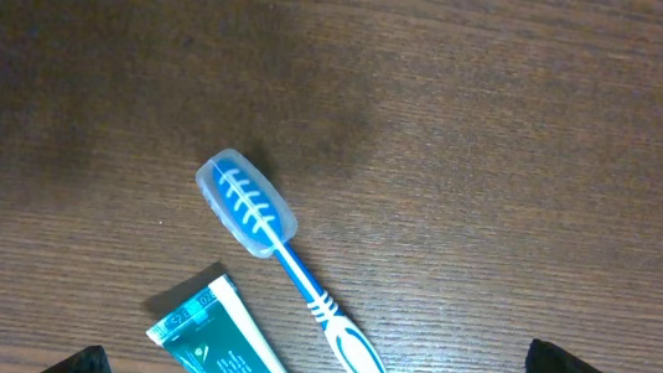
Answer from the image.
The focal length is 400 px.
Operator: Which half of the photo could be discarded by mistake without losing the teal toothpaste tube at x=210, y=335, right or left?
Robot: Right
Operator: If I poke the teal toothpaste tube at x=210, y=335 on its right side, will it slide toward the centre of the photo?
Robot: No
